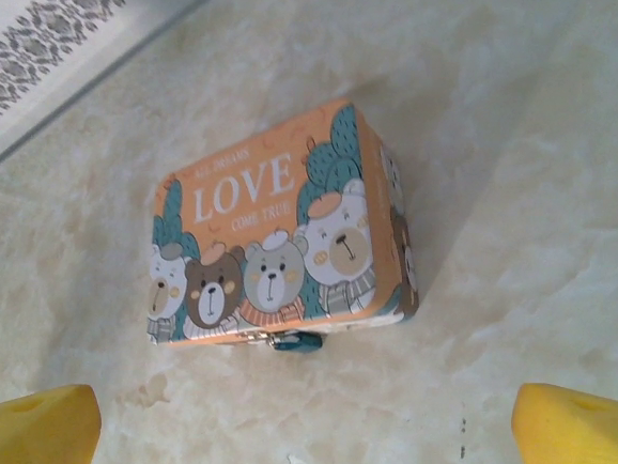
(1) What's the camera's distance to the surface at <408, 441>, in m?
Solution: Maybe 0.246 m.
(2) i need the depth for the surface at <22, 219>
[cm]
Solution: Its depth is about 62.3 cm.
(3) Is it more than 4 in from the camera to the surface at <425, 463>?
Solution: yes
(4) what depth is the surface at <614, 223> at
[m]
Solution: It's 0.221 m away.
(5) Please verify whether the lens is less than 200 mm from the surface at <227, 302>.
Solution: no
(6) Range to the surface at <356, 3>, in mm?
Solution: Roughly 365 mm from the viewpoint.
